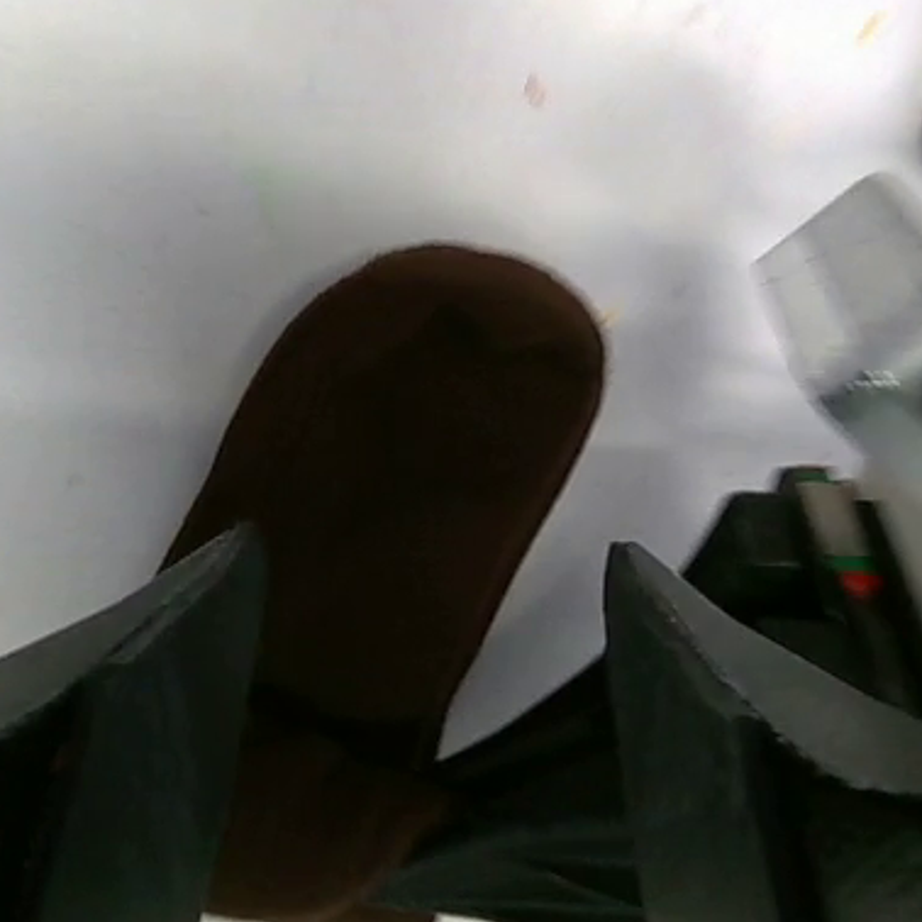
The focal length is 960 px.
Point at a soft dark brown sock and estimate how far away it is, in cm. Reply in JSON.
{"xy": [410, 425], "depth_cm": 20.7}
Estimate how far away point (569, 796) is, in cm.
18.5
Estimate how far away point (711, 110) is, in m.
0.232
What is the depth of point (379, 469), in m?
0.207
